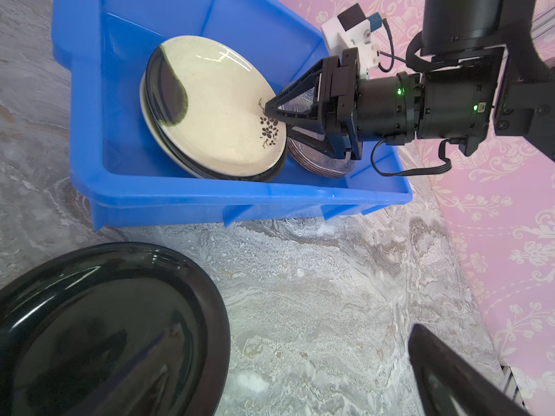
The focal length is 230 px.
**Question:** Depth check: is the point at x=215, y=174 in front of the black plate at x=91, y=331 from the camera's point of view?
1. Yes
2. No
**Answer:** 2

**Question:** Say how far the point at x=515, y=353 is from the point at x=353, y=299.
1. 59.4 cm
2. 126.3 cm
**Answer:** 1

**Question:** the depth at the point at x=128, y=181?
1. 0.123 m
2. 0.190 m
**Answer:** 1

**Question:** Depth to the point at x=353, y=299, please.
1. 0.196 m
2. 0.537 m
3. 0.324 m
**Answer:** 3

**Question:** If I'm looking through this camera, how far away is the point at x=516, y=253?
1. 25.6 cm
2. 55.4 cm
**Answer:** 2

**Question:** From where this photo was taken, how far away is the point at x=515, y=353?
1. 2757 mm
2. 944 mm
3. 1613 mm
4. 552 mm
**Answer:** 4

